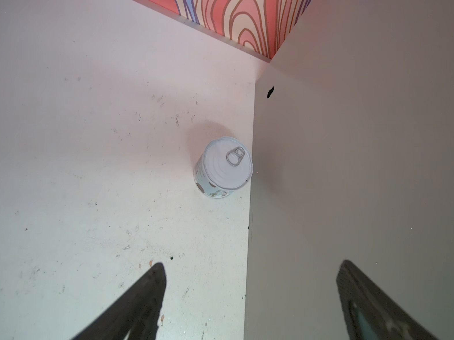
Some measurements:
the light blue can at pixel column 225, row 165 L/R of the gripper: left
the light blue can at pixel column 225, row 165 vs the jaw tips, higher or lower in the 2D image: higher
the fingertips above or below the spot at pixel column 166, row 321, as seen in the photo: above
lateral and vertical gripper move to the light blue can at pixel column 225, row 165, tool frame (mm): 32 to the left, 34 down
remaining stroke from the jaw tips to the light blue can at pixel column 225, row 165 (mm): 178
